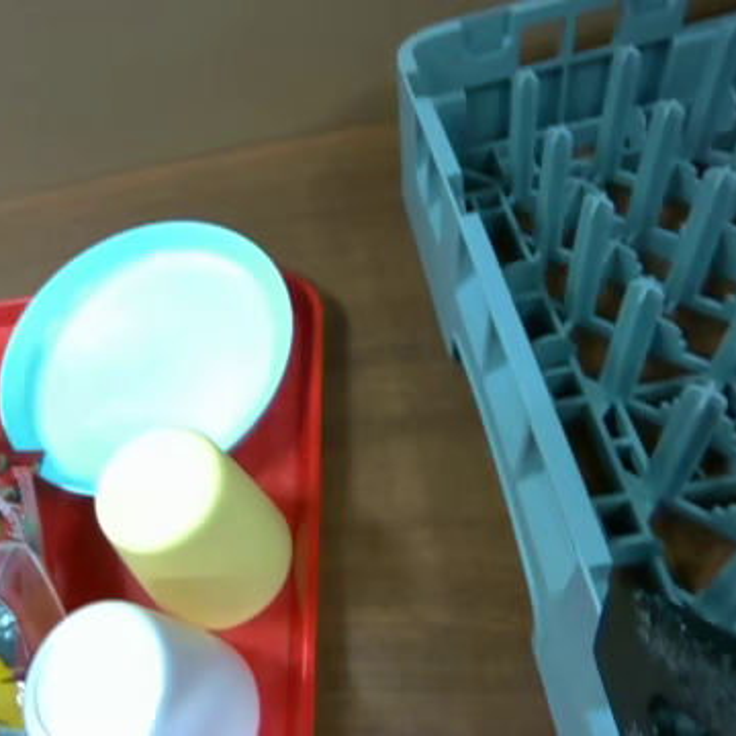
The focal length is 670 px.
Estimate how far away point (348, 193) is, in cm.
47.0
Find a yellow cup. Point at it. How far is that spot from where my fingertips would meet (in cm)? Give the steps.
Where the fingertips would meet: at (278, 609), depth: about 9.5 cm
Yellow cup: at (193, 524), depth: about 25.2 cm
Ahead = object depth - fingertip depth = 25.2 - 9.5 = 15.7 cm
Right of the fingertips: about -3.3 cm
Down from the fingertips: about 2.5 cm
Total distance = sqrt(ahead^2 + right^2 + down^2) = sqrt(15.7^2 + (-3.3)^2 + 2.5^2) = 16.2 cm
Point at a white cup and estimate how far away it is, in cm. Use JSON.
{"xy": [133, 675], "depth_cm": 22.3}
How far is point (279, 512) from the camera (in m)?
0.324
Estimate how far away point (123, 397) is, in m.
0.397
